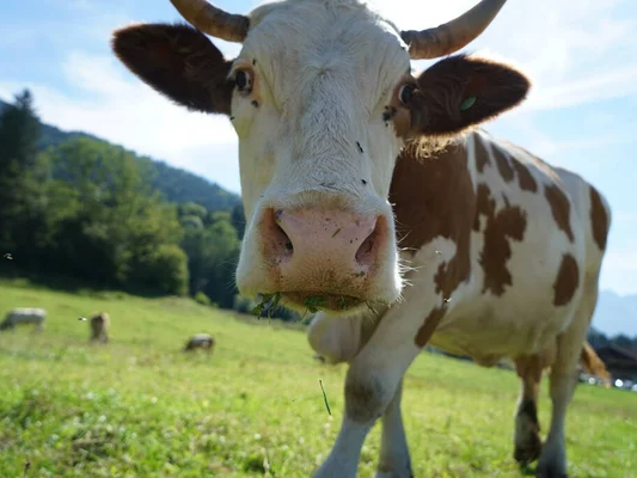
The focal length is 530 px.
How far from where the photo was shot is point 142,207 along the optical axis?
59313 mm

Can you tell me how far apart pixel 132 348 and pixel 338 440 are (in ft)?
56.9

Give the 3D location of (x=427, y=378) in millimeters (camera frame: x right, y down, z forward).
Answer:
(4432, 5678, 21865)

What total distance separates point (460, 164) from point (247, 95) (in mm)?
1854

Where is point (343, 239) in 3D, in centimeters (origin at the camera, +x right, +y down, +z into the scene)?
(8, 0, 179)

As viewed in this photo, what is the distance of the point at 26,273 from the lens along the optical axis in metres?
42.0

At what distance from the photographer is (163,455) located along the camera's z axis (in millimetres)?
3528

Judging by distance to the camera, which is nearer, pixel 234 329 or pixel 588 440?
pixel 588 440

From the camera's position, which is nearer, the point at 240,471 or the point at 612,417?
the point at 240,471

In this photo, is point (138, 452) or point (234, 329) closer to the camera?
point (138, 452)

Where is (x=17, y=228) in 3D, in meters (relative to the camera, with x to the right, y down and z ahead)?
(-24.75, -0.83, 43.36)

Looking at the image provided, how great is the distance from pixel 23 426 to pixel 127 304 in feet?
122

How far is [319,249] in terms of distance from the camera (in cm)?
176

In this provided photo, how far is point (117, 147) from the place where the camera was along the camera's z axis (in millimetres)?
77330

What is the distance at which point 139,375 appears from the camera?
9256mm

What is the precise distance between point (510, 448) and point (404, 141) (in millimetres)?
4516

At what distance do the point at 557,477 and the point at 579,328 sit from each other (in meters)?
1.85

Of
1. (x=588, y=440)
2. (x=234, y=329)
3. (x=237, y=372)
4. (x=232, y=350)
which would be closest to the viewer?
(x=588, y=440)

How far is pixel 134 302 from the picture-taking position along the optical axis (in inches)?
1623

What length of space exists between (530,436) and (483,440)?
79cm

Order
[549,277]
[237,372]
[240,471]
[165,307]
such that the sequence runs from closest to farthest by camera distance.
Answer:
[240,471] → [549,277] → [237,372] → [165,307]

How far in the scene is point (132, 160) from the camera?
60373 millimetres

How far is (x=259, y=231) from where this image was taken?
190cm
